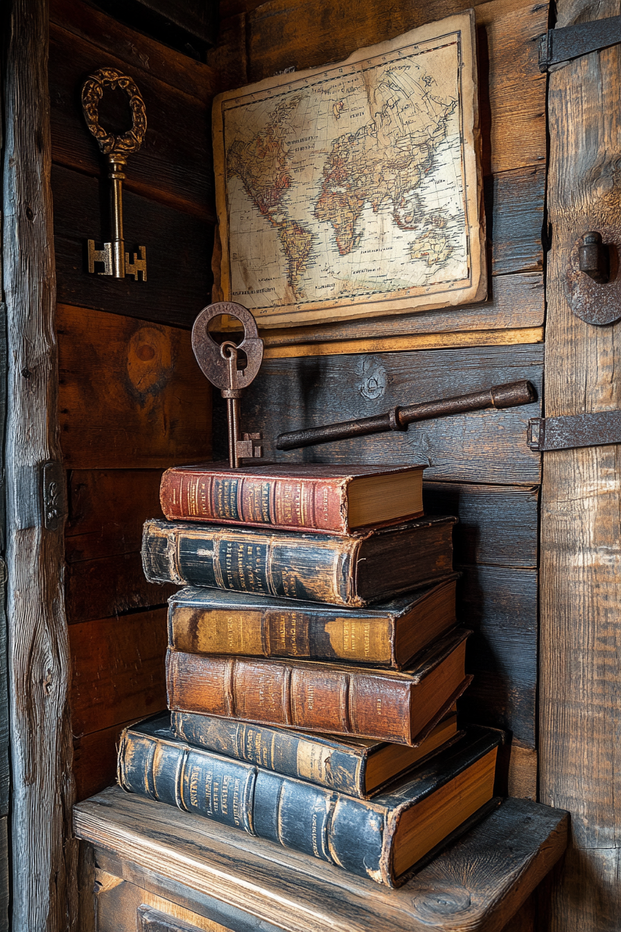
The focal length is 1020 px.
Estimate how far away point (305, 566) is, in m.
0.951
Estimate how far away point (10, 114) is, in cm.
101.5
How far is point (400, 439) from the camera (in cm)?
113.5
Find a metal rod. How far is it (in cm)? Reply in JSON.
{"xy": [412, 415], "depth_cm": 110.4}
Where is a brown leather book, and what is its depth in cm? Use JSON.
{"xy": [323, 691], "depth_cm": 95.6}
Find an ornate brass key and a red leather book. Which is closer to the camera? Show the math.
Ornate brass key: at (116, 168), depth ≈ 110.0 cm
Red leather book: at (294, 495), depth ≈ 96.8 cm
Depths: 96.8 < 110.0
Closer: red leather book
